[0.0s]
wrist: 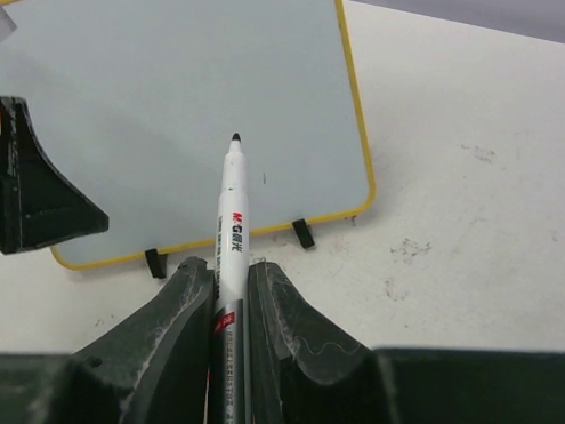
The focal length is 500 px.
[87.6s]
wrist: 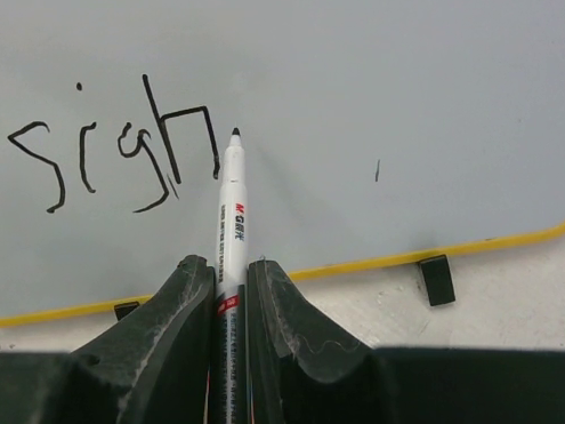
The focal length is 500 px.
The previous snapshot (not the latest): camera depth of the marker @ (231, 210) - 15.5 centimeters
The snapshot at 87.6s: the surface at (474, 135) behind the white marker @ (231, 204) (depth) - 6.1 centimeters
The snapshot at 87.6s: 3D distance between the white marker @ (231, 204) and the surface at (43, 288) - 15.1 centimeters
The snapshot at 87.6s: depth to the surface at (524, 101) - 21.7 centimeters
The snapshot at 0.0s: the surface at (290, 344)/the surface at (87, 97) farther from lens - the surface at (87, 97)
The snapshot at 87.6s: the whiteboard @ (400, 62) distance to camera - 20.4 centimeters
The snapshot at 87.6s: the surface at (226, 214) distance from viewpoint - 16.0 centimeters
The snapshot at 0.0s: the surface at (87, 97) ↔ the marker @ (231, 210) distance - 36.8 centimeters
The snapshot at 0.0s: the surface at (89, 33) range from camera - 43.9 centimeters
